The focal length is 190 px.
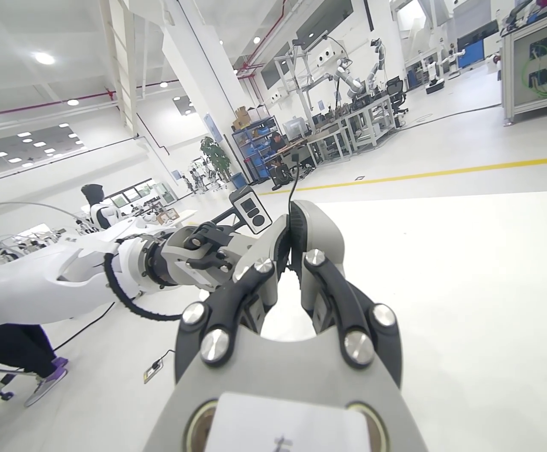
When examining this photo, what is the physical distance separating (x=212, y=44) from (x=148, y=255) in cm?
614.6

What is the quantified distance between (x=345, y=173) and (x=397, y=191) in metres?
1.244

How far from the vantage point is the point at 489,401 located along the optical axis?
0.200 meters

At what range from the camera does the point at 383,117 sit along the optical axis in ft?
13.003

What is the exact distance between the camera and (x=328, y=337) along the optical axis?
6.1 cm

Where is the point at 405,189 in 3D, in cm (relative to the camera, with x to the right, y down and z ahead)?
(125.0, -23.8, 205.5)

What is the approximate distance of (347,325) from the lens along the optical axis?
2.41 inches

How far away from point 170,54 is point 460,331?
6334 mm

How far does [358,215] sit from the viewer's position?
633 millimetres

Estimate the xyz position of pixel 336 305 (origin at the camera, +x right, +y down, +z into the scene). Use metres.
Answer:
(0.016, 0.034, 0.068)

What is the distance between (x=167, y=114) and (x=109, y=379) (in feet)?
24.100

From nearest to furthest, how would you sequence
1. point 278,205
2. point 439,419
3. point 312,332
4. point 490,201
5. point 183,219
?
point 439,419, point 312,332, point 490,201, point 183,219, point 278,205

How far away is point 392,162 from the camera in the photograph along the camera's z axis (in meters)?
2.836

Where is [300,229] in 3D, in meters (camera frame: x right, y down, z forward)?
(0.006, 0.010, 0.105)

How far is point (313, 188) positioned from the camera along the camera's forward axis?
10.844 ft

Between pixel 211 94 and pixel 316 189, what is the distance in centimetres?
366.5

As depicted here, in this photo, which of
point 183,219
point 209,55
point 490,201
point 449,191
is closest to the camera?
point 490,201

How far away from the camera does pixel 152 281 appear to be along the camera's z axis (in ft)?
0.683

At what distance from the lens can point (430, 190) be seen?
1.844 meters

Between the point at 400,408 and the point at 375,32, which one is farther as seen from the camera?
the point at 375,32

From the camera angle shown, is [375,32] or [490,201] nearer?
[490,201]

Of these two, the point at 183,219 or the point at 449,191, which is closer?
the point at 449,191

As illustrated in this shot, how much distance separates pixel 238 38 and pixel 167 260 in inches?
319.76
